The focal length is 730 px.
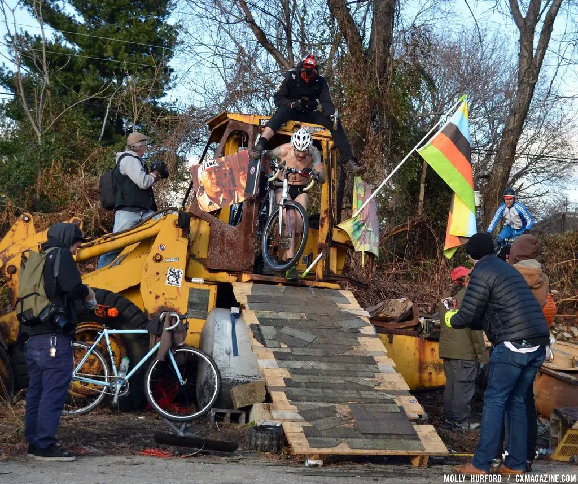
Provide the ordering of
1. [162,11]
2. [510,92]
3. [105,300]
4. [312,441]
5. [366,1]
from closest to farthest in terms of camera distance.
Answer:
[312,441] < [105,300] < [366,1] < [162,11] < [510,92]

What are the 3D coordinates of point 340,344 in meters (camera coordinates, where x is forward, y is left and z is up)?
(7.54, -0.53, -1.05)

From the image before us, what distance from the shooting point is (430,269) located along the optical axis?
15.1 m

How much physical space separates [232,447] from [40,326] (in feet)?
6.24

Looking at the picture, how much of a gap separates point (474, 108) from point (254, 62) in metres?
17.2

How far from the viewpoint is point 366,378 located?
713cm

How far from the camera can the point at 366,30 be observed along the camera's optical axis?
16.1m

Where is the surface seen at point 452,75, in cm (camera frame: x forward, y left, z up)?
(3331, -743, 752)

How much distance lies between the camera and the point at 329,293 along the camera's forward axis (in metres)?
8.53

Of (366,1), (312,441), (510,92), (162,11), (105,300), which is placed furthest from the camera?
(510,92)

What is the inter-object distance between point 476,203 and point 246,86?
30.4 ft

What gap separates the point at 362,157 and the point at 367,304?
408cm

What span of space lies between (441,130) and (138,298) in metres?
4.35

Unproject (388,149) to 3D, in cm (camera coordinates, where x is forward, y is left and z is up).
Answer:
(1606, -217, 201)

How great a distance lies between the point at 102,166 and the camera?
14906mm

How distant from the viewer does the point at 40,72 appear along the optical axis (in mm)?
19219

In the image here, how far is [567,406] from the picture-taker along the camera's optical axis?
27.6ft

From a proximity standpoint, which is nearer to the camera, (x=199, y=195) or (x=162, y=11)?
(x=199, y=195)

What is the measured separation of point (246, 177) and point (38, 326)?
3338 mm

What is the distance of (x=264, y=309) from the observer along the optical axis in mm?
7699

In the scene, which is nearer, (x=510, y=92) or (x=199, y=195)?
(x=199, y=195)

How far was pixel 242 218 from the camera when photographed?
8.50m

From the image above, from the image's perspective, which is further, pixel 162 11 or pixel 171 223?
pixel 162 11
